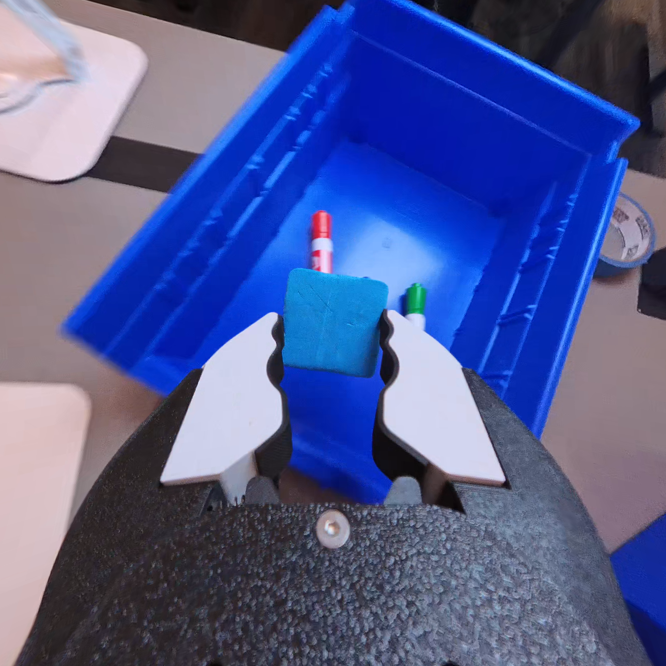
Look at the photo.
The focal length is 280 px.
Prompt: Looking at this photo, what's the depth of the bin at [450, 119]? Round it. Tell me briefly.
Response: Estimated at 23 centimetres.

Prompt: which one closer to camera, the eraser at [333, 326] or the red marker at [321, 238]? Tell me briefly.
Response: The eraser, by the look of it.

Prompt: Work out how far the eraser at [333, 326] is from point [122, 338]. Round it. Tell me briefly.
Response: About 11 centimetres apart.

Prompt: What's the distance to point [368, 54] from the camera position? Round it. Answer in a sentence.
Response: The camera is 21 centimetres from point [368, 54].

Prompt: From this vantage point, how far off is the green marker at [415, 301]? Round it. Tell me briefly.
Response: Maybe 23 centimetres.

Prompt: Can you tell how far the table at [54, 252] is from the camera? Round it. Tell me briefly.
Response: 23 centimetres.

